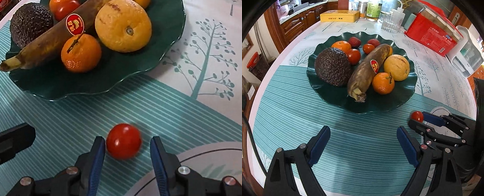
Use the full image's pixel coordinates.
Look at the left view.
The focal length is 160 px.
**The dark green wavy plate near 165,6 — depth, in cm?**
I'd say 16.6 cm.

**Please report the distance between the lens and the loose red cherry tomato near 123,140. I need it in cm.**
Depth: 11.0 cm.

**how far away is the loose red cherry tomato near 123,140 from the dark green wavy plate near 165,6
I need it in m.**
They're about 0.163 m apart.

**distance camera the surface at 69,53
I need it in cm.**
Roughly 13.3 cm from the viewpoint.

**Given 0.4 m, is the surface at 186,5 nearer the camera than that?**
Yes

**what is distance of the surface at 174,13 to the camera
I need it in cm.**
I'd say 15.2 cm.

